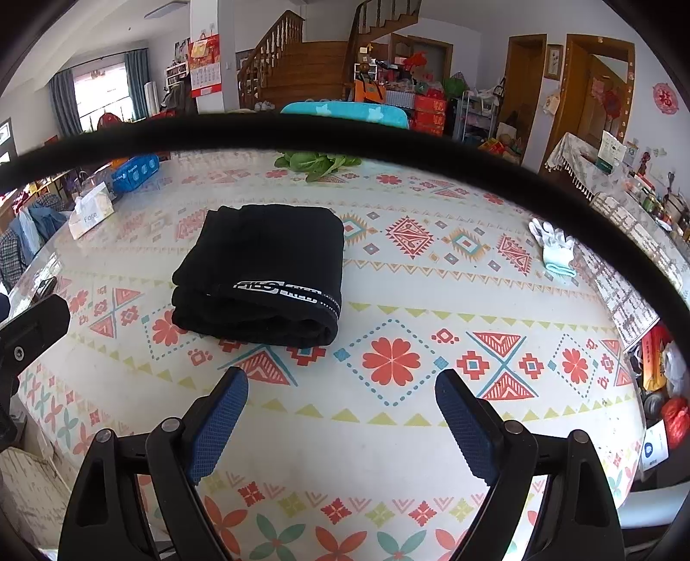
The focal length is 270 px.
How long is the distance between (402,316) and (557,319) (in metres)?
0.233

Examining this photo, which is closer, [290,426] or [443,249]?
[290,426]

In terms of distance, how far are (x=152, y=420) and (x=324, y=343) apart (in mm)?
190

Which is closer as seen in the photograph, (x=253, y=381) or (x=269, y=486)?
(x=269, y=486)

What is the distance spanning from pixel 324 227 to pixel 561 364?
32.9cm

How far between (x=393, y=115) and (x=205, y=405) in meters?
0.862

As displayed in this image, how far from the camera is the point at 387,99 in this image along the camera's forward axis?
217.5 centimetres

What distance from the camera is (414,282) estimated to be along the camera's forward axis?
313 millimetres

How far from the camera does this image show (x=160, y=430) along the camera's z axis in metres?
0.063

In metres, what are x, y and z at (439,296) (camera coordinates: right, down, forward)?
(0.116, -0.001, 0.299)

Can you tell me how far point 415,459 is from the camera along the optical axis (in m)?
0.179

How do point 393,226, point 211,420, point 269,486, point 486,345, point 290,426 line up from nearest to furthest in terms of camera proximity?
point 211,420 < point 269,486 < point 290,426 < point 486,345 < point 393,226

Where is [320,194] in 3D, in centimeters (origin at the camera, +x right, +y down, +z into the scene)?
(-4.0, -18.9, 46.2)

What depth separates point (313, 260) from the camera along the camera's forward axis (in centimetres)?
24.6

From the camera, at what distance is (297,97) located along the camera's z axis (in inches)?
103.28

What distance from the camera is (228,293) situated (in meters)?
0.216

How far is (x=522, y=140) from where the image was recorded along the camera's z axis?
236.9 cm
